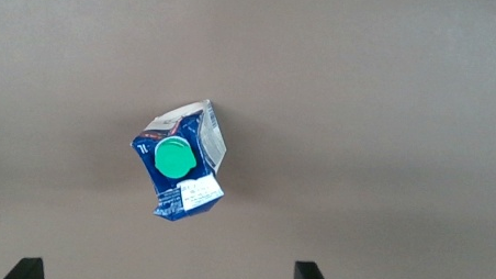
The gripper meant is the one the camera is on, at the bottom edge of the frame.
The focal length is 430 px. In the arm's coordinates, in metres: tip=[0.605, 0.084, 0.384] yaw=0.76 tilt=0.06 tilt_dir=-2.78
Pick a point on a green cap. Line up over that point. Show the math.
Green cap: at (175, 159)
Going straight down, the gripper lands at: (199, 169)
Offset right in the picture ~ -0.020 m
Offset up in the picture ~ 0.008 m
Picture right, in the arm's axes = (cos(yaw), sin(yaw)) = (cos(0.76), sin(0.76)) = (0.725, 0.689)
Picture up, in the arm's axes = (-sin(yaw), cos(yaw)) = (-0.689, 0.725)
Move = offset right * picture right + offset up * picture up = -0.020 * (0.725, 0.689) + 0.008 * (-0.689, 0.725) = (-0.020, -0.008) m
Goal = tip + move = (0.605, 0.084) + (-0.020, -0.008) = (0.585, 0.076) m
Distance to move = sqrt((-0.020)**2 + (-0.008)**2) = 0.022 m
Lined up before the move (within 0.02 m)? 0.022 >= 0.02, so no
